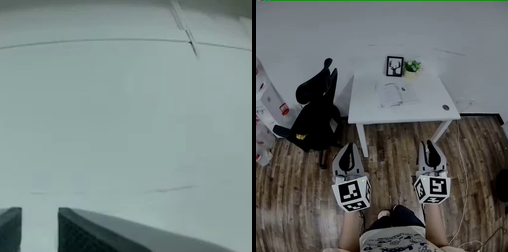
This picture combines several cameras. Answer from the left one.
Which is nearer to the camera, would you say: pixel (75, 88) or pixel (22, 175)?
Pixel (22, 175)

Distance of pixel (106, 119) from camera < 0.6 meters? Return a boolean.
False

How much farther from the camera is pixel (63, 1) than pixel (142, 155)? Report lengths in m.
About 0.274 meters

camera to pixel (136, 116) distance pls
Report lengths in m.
About 1.248 meters

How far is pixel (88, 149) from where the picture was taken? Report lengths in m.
About 1.095 meters

